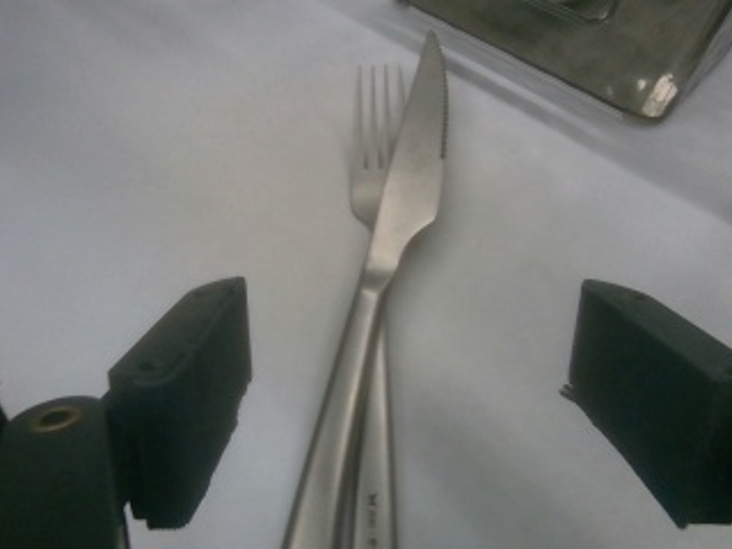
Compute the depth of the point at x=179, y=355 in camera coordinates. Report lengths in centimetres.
7.1

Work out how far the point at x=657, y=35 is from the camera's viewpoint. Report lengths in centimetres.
17.5

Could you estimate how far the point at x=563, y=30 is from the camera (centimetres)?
20.0

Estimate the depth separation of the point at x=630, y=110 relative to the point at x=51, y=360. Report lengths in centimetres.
3.4

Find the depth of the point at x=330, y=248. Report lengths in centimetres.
18.5

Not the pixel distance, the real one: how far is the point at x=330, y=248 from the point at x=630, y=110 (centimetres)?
13.6

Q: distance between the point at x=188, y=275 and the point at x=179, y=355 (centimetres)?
11.9

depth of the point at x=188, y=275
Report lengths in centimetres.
18.3

